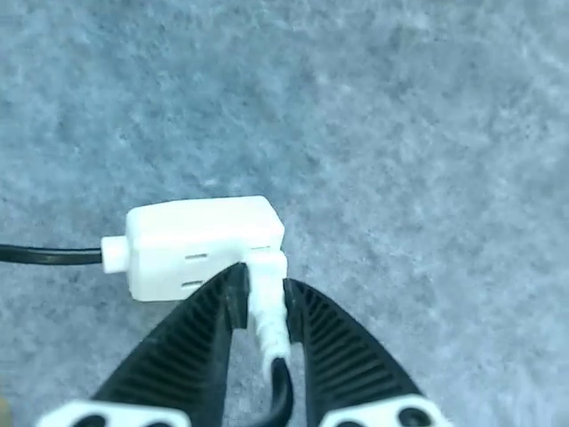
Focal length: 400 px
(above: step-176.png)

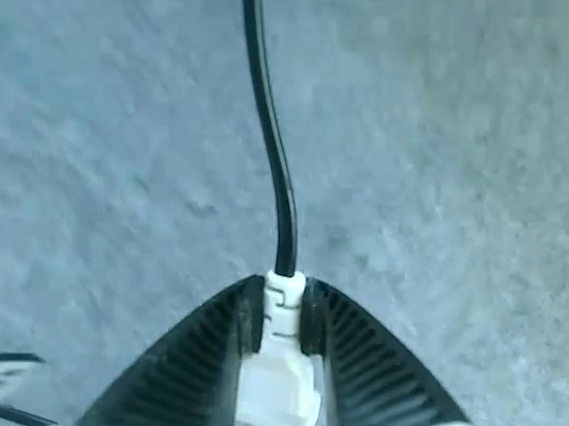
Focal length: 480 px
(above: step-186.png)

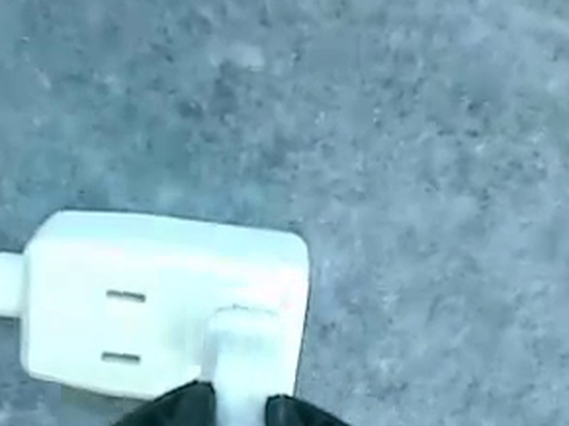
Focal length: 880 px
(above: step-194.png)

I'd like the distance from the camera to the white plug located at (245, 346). around 0.140 m
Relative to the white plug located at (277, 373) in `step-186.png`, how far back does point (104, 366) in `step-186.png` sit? around 0.118 m
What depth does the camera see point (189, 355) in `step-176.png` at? around 0.091 m
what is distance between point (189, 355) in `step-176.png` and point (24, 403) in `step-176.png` around 0.143 m
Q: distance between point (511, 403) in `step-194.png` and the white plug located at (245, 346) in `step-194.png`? around 0.063 m
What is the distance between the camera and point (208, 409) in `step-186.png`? around 0.086 m
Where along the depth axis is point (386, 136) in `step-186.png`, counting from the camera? around 0.225 m
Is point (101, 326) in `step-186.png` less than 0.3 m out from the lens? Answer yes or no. yes
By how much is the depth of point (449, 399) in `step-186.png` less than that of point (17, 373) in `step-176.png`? 0.092 m
